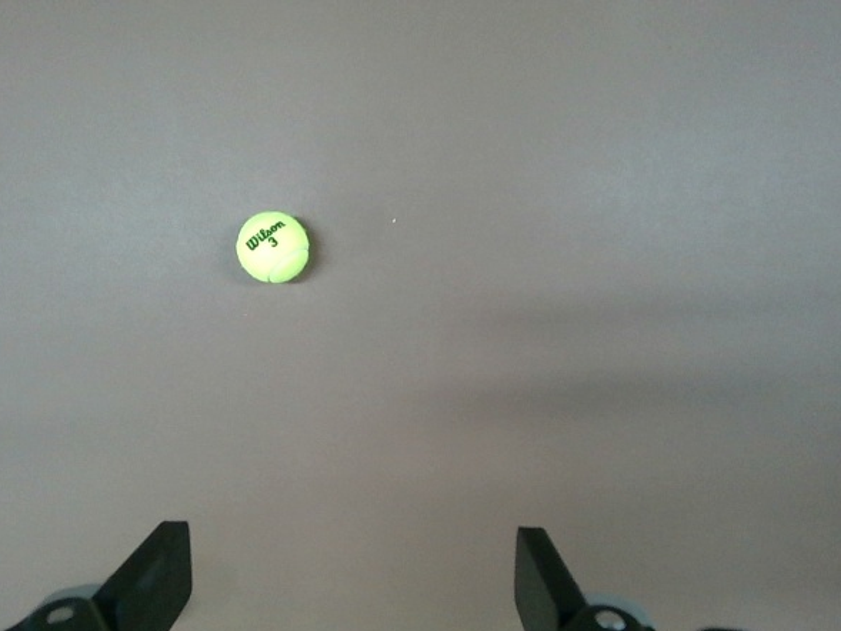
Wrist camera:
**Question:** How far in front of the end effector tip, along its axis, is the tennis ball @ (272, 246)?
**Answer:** 0.365 metres

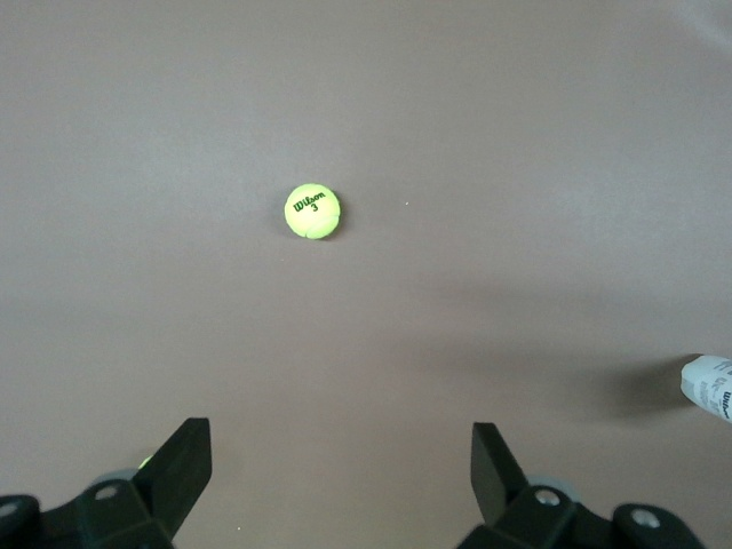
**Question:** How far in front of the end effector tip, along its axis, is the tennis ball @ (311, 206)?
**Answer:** 0.383 metres

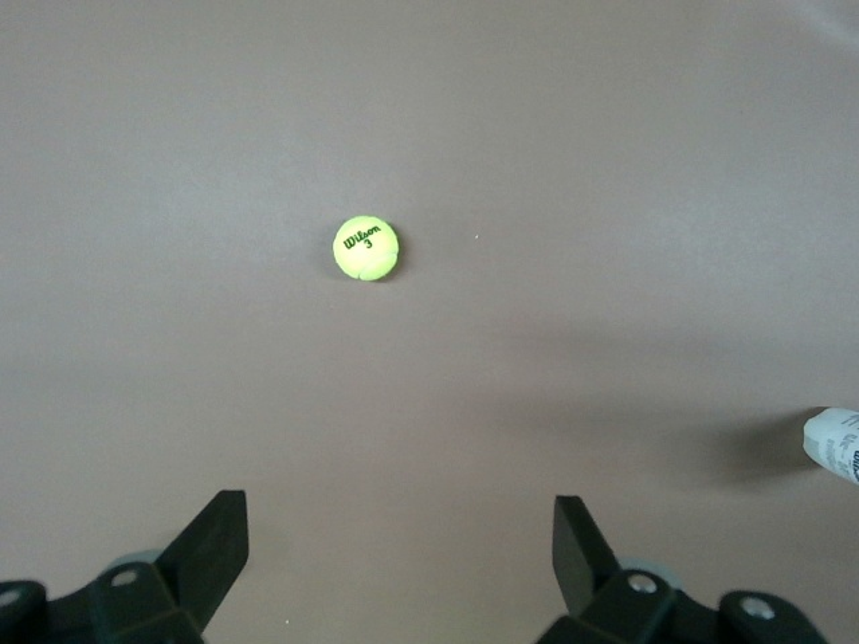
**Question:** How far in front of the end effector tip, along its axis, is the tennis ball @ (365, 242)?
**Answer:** 0.383 metres

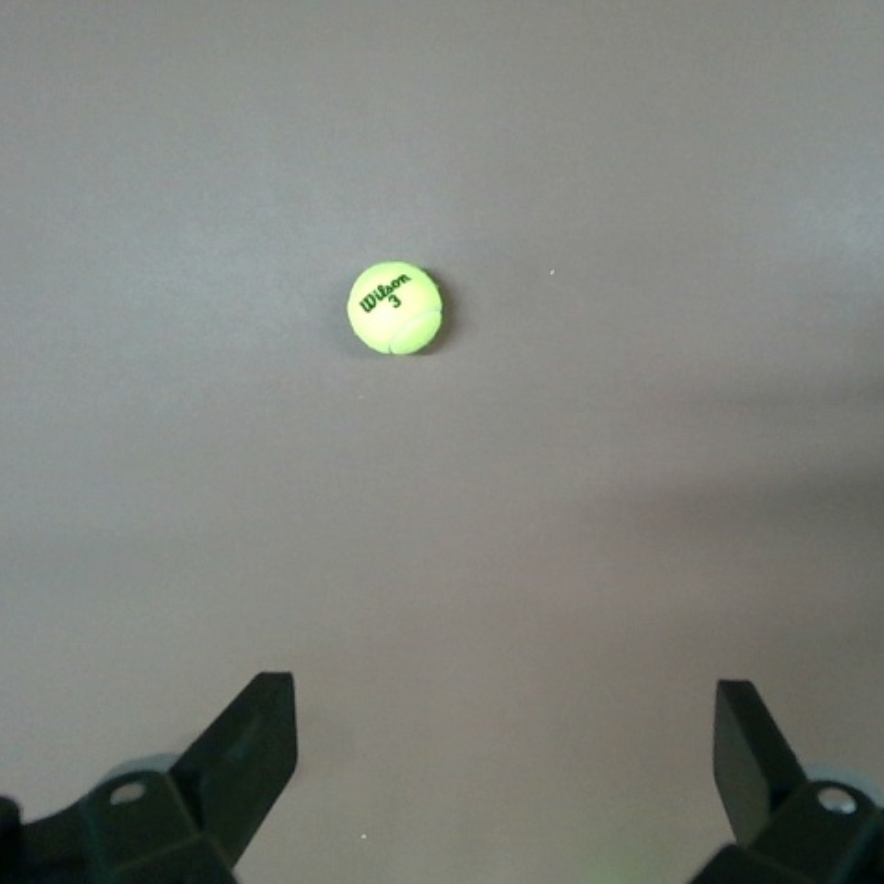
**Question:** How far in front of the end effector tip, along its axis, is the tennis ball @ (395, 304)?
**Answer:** 0.362 metres

